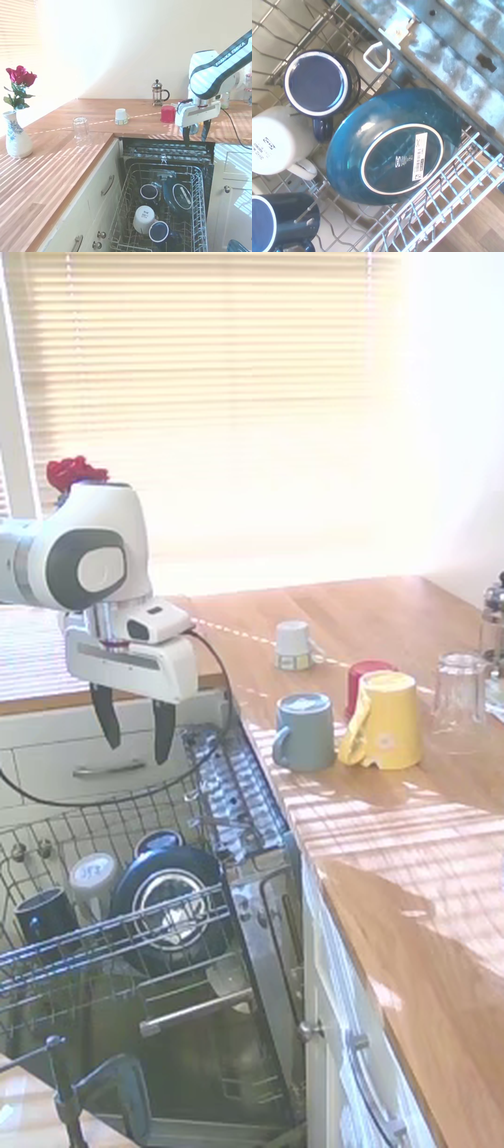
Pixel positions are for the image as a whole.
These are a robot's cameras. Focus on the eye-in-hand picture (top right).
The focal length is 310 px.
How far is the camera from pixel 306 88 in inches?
17.12

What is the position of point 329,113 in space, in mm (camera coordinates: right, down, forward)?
(-67, -17, 435)

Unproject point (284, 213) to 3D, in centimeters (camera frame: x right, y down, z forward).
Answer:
(-13.0, 12.3, 44.9)

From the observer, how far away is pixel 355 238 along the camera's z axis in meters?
0.556

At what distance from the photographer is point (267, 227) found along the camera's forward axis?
43.8 centimetres

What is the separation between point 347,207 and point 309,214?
9.2 centimetres

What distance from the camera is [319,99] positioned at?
43.4 centimetres

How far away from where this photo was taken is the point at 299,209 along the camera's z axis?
18.70 inches

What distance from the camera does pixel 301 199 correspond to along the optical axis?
49.6cm

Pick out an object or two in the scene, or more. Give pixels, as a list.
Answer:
- bowl (390,144)
- white mug (272,140)

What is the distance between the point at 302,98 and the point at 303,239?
0.215 meters

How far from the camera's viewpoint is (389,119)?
37.4 cm

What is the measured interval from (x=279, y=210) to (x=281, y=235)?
0.034 metres

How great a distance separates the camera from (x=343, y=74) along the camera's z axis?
1.395 feet

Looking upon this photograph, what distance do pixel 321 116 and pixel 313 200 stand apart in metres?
0.159
